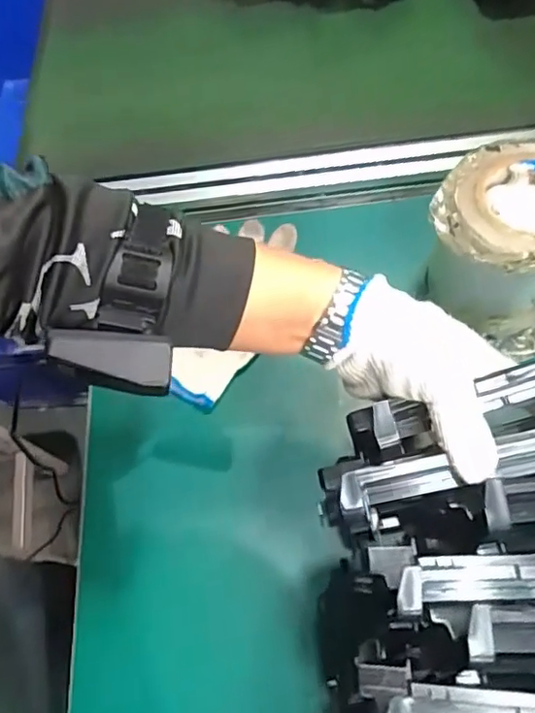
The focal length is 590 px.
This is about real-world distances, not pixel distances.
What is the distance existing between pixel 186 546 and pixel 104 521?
83 millimetres

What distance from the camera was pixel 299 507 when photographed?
1.819 ft

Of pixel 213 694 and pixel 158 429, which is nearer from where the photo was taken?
pixel 213 694

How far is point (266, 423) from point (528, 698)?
306mm

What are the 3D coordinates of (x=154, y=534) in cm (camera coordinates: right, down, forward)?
(-10.2, 15.7, 55.6)

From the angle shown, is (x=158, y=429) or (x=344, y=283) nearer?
(x=344, y=283)

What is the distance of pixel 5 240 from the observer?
281mm

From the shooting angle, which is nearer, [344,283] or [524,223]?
[344,283]

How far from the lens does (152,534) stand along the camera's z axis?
0.557m

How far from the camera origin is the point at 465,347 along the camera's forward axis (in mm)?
384

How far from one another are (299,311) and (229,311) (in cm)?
4.3

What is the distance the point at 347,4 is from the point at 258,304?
62.2cm

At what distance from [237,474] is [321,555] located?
0.337ft

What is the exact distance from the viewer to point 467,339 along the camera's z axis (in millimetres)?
385

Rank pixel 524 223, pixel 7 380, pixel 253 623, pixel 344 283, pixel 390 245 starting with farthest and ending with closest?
1. pixel 7 380
2. pixel 390 245
3. pixel 253 623
4. pixel 524 223
5. pixel 344 283

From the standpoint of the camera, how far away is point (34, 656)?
0.583 metres

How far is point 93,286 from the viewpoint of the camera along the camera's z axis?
1.054 feet

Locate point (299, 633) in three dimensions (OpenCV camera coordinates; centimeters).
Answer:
(2.6, 22.5, 52.1)

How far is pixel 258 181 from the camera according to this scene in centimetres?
65.7

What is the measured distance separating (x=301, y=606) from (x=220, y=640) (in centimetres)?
7.4

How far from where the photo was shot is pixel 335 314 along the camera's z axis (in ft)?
1.174

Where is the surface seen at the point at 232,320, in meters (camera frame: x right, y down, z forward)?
(-0.022, -0.023, 0.364)

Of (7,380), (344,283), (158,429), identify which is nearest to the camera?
(344,283)
